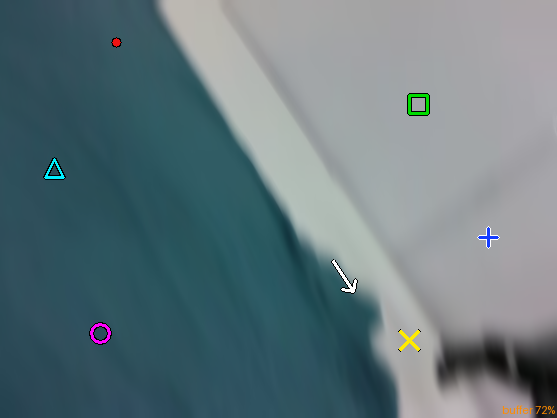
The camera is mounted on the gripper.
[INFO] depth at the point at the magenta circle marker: 28.8 cm
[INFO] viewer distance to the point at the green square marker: 82.3 cm
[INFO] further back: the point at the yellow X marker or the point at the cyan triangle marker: the point at the yellow X marker
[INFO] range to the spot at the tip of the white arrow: 58.9 cm
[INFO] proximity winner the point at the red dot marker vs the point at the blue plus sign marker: the point at the red dot marker
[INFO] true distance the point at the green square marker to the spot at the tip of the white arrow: 37.0 cm
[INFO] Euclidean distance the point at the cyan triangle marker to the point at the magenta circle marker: 12.0 cm
